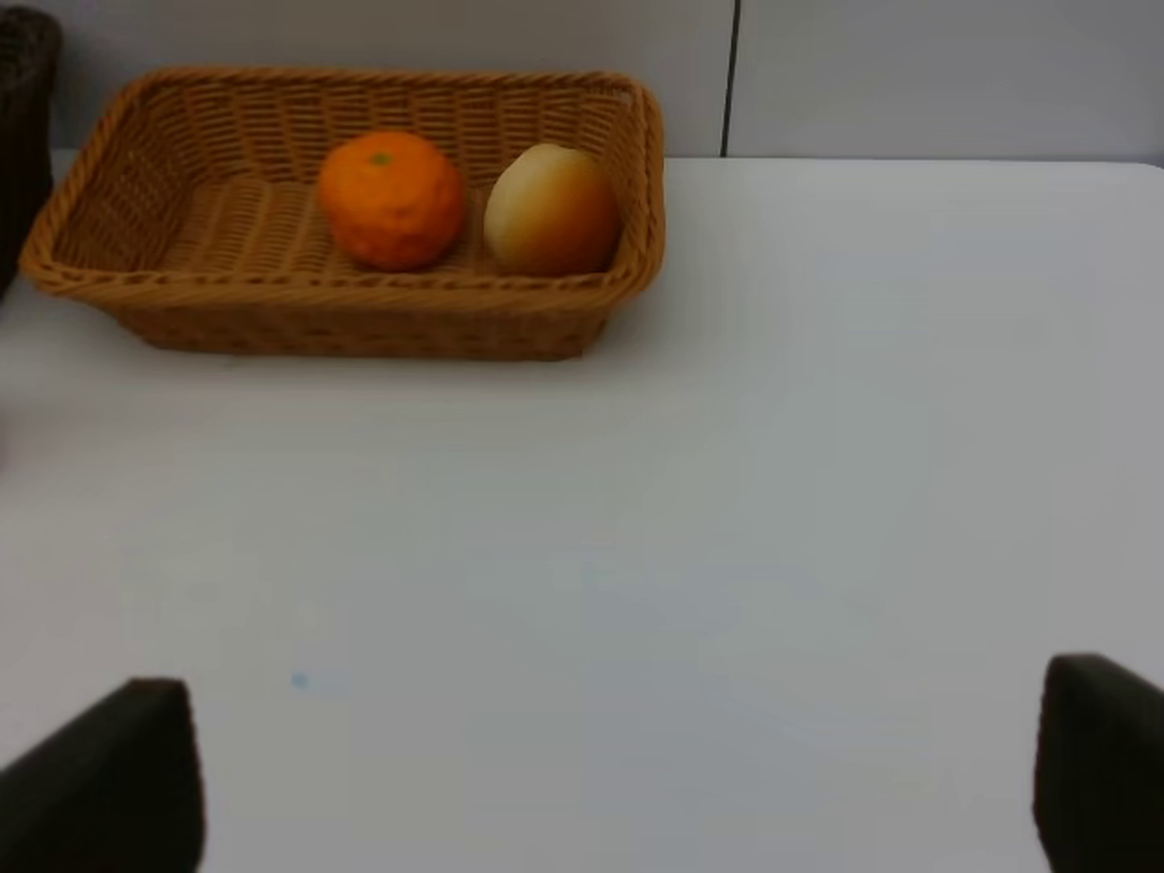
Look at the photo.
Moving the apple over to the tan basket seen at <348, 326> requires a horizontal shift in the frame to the left.
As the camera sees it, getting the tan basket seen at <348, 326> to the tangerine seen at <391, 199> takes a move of 1.6 cm to the right, 6.7 cm up and 2.8 cm forward.
